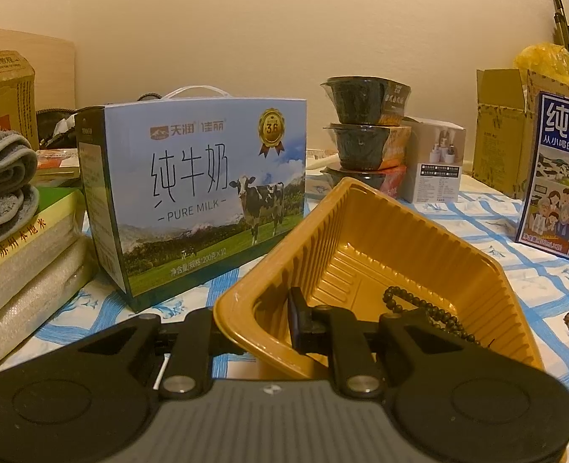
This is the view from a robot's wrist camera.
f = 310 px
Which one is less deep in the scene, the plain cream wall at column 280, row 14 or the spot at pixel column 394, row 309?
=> The spot at pixel column 394, row 309
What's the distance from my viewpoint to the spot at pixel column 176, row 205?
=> 29.1 cm
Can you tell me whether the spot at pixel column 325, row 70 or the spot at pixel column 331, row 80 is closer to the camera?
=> The spot at pixel column 331, row 80
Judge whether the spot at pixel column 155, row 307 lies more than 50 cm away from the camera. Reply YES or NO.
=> NO
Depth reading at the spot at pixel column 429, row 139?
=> 60.2 cm
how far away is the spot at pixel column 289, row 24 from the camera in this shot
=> 100.7 cm
